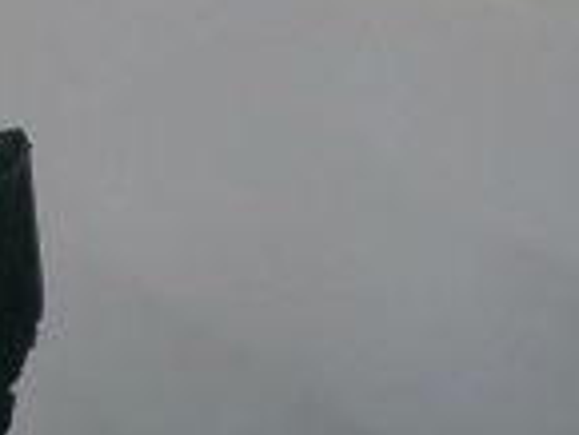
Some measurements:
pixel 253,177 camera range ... 17.6 cm
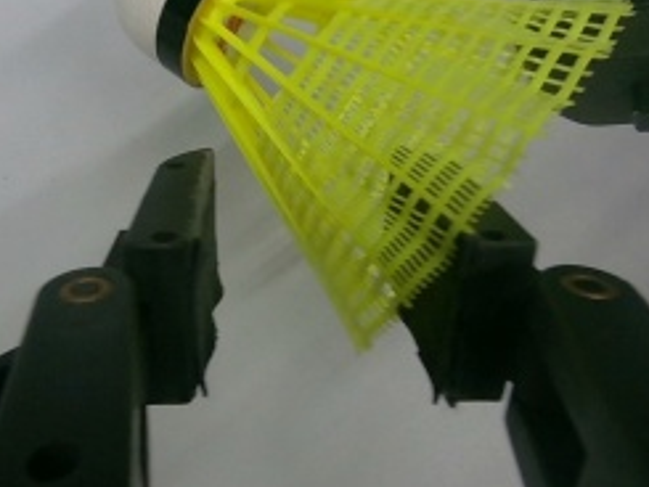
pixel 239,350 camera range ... 15.3 cm
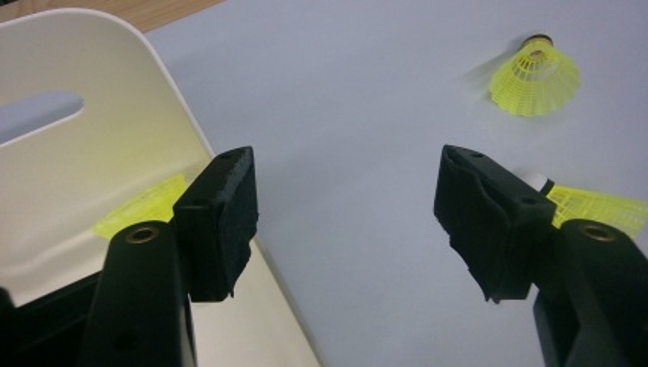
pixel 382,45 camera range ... 31.5 cm
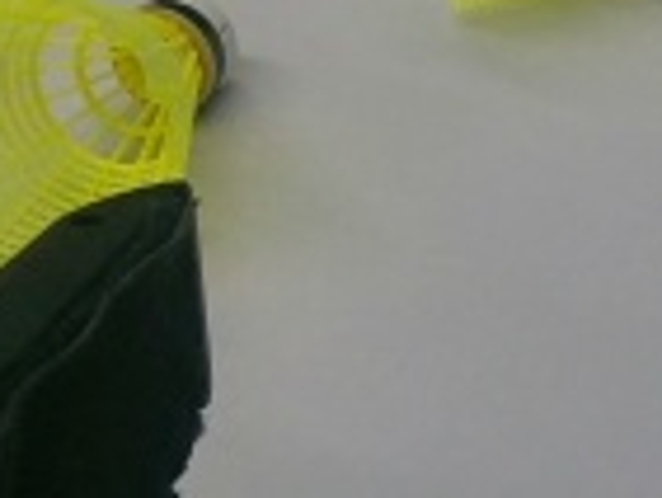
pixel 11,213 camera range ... 22.8 cm
